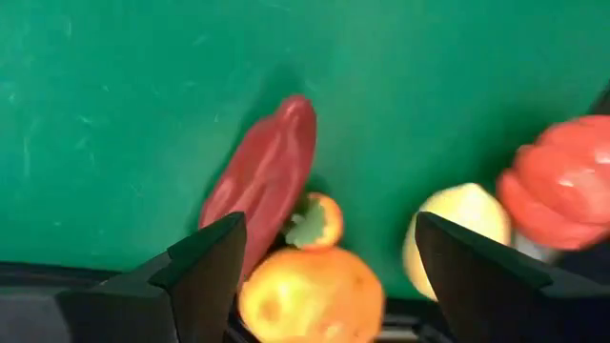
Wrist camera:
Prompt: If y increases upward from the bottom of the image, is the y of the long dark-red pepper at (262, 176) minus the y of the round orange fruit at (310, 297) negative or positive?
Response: positive

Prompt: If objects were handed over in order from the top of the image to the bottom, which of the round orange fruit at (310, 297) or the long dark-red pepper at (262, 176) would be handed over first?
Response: the long dark-red pepper

